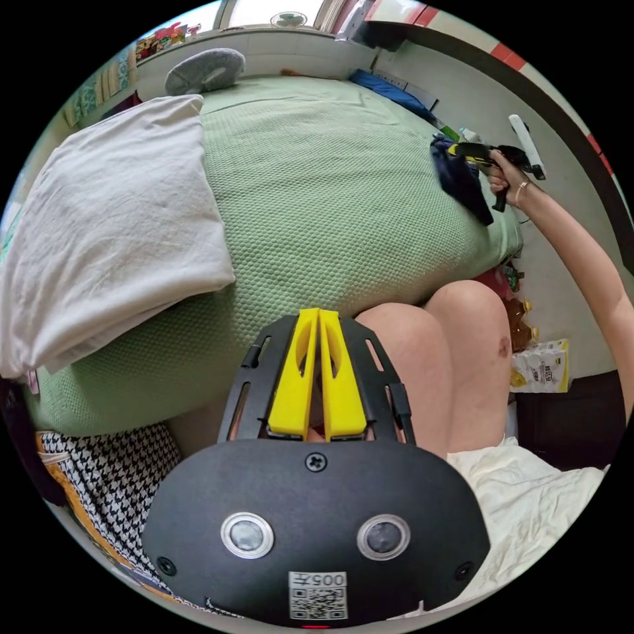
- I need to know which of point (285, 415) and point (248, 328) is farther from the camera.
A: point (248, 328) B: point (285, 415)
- A: point (248, 328)
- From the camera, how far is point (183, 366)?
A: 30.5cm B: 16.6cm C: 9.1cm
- B: 16.6cm
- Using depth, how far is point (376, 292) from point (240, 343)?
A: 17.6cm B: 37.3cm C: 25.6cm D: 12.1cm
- A: 17.6cm
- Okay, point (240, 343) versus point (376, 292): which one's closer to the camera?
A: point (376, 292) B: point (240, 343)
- B: point (240, 343)
